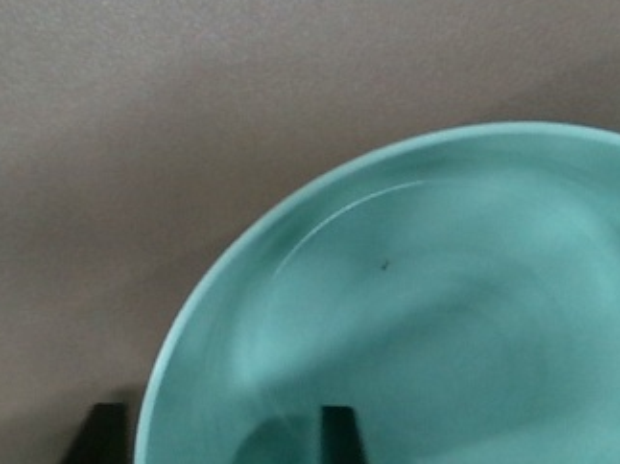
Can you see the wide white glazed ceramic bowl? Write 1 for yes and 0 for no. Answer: 0
Give me the range from the camera to the point at (x=225, y=146). Answer: 15.5 cm
What distance separates the point at (x=167, y=326) from the point at (x=517, y=413)? Answer: 8.1 cm
The point at (x=269, y=390) from the pale mint-green round bowl located at (x=501, y=369), distance? Answer: 5.2 cm
